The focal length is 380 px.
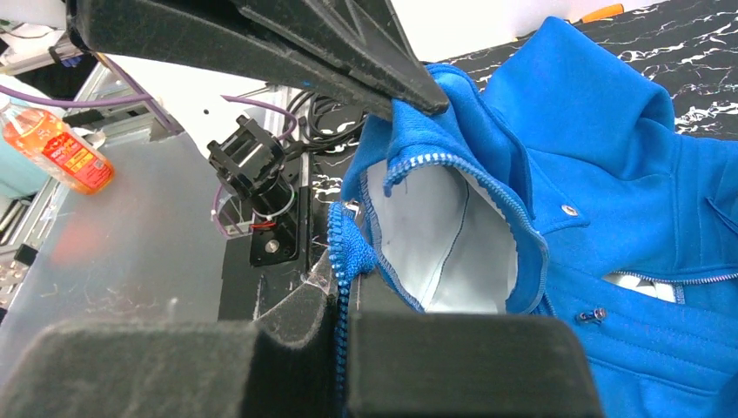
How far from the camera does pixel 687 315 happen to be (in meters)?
0.299

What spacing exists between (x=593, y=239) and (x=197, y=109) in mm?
439

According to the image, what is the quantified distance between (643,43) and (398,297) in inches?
27.41

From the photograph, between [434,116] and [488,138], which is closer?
[434,116]

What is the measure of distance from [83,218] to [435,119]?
76.3cm

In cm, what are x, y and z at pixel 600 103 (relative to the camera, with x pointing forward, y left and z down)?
(40.5, -25.0, -11.9)

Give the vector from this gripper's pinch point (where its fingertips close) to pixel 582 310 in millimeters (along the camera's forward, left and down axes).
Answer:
(173, -191, 66)

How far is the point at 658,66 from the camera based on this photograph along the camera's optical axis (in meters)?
0.541

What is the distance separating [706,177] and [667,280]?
111mm

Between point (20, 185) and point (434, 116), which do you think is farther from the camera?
point (20, 185)

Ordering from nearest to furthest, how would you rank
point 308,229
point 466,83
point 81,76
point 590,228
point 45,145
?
point 466,83, point 590,228, point 308,229, point 45,145, point 81,76

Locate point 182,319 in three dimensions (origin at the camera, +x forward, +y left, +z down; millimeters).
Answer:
(496, 248, 140)

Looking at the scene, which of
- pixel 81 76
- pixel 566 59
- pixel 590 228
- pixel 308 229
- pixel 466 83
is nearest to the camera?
pixel 466 83

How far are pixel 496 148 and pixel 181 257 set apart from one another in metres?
0.524

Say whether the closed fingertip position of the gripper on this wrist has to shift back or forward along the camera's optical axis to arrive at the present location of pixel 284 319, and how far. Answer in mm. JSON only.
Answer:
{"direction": "back", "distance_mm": 71}

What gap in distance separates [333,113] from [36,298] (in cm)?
56.3

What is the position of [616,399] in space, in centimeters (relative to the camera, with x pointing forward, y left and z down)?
(29.6, -19.6, 14.8)

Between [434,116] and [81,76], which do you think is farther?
[81,76]

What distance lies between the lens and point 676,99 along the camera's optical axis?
19.70 inches

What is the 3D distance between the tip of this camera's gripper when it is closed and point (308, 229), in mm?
388

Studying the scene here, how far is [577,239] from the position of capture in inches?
14.25

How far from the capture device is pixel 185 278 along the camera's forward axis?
21.03 inches

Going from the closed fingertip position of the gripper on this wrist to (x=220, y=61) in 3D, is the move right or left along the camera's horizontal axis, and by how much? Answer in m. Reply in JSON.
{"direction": "left", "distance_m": 0.045}

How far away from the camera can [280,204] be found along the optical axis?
1.736 ft

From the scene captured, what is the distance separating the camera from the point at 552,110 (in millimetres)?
420

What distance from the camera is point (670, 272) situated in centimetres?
34.3

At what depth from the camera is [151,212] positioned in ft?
2.082
